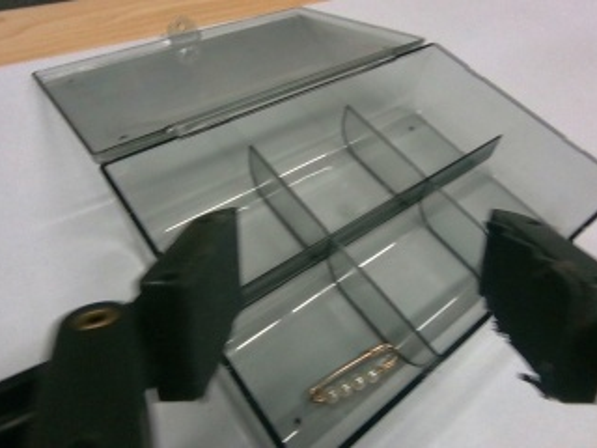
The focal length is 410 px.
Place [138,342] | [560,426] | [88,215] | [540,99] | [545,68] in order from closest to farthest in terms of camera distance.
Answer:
[138,342] < [560,426] < [88,215] < [540,99] < [545,68]

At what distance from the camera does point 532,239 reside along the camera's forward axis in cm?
8.0

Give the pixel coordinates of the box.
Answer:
[527,140]

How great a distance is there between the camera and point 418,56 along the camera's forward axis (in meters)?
0.224

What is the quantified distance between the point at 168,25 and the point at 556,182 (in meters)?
0.283

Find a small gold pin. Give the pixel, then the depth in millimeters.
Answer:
(355, 372), 158 millimeters

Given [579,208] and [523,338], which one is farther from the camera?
[579,208]

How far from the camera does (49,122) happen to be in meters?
0.219

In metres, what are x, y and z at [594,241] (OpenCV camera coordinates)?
(0.160, 0.010, 0.208)

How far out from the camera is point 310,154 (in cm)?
21.9

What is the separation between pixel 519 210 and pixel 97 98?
0.242m

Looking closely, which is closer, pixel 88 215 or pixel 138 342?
pixel 138 342

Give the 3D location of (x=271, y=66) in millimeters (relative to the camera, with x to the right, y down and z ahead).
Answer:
(-17, -103, 265)

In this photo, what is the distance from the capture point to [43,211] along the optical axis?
7.42 inches

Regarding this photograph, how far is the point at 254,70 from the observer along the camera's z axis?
262 mm

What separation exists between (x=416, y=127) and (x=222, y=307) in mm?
196

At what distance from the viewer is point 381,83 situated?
0.226 m

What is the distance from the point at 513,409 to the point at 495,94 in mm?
150

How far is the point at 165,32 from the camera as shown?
278 millimetres
